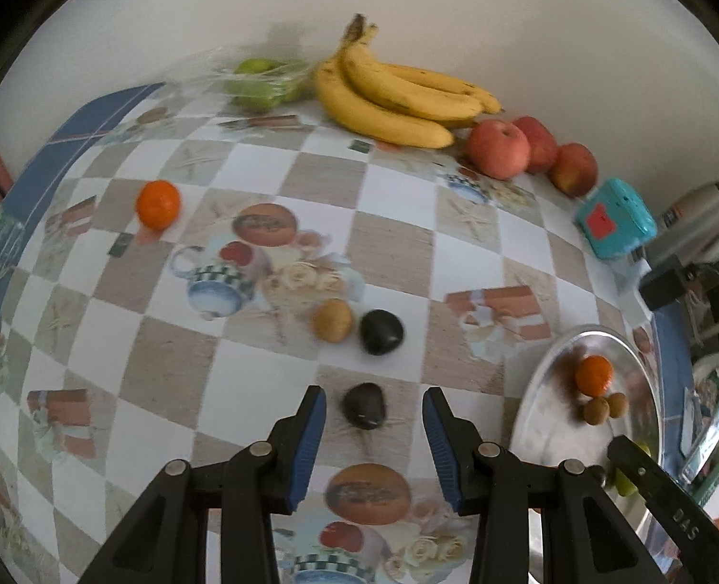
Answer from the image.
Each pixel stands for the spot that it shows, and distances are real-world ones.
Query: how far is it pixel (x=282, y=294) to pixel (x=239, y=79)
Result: 0.246 m
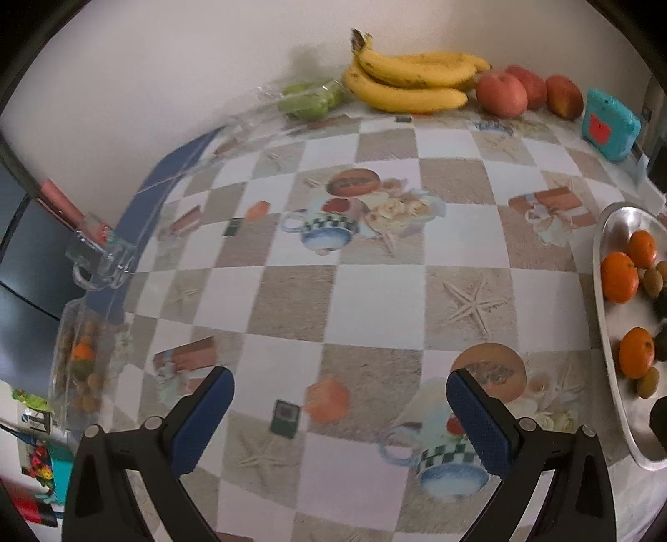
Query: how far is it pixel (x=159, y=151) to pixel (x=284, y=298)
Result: 0.682 m
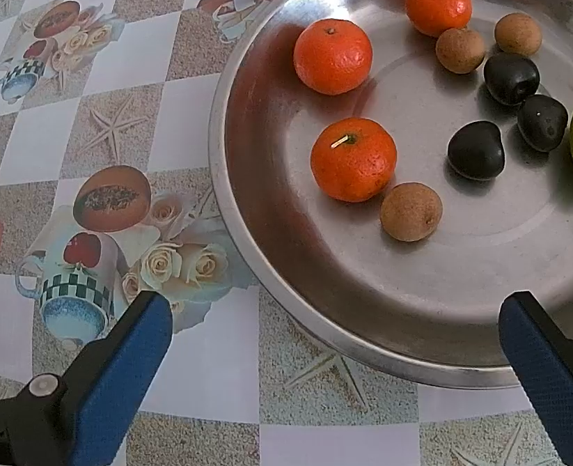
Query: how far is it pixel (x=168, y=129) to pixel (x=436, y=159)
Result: 0.147 m
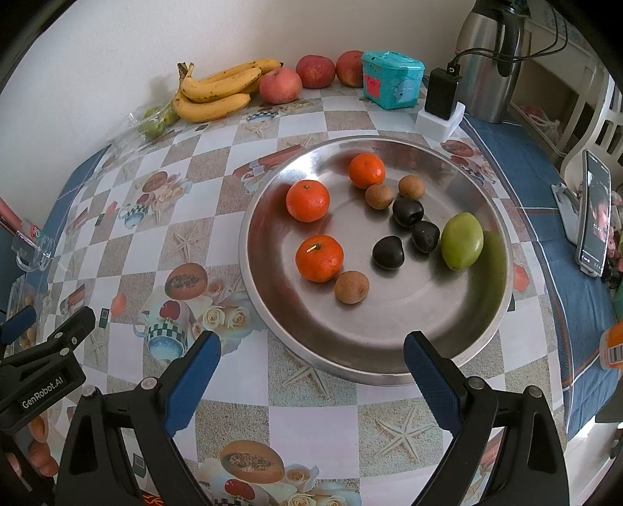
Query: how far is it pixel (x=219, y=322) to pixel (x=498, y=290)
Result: 0.235 m
